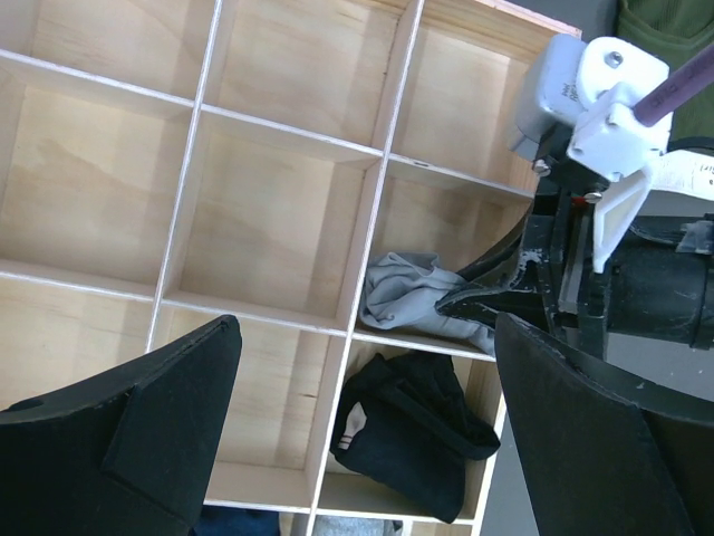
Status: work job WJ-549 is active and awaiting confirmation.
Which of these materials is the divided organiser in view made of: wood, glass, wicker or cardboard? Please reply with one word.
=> Wood
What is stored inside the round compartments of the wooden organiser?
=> The compartments are rectangular, not round.
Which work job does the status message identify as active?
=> The active work job is WJ-549.
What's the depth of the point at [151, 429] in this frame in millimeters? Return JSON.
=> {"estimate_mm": 89}
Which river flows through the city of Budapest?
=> The Danube
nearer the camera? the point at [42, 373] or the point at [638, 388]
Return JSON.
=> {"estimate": "point at [638, 388]"}
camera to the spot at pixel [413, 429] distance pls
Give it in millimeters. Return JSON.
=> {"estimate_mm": 272}
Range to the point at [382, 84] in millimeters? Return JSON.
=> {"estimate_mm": 303}
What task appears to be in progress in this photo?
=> Sorting fabric items into compartments
